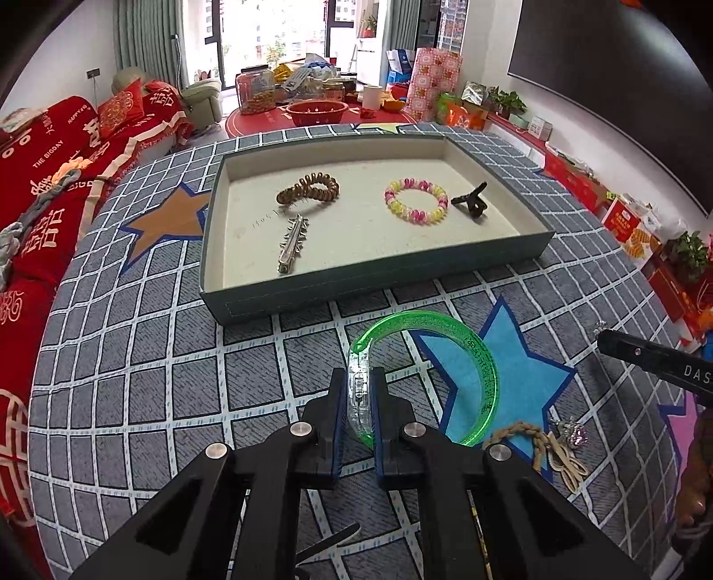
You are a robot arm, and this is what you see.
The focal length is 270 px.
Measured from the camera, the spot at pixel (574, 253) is 0.243 m away.
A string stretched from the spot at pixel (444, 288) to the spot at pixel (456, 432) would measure 0.103 m.
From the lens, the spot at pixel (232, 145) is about 0.353 m away.
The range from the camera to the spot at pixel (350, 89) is 0.938 m.
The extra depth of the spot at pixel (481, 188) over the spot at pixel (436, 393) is 0.082 m.
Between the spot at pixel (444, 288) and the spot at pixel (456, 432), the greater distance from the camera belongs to the spot at pixel (444, 288).
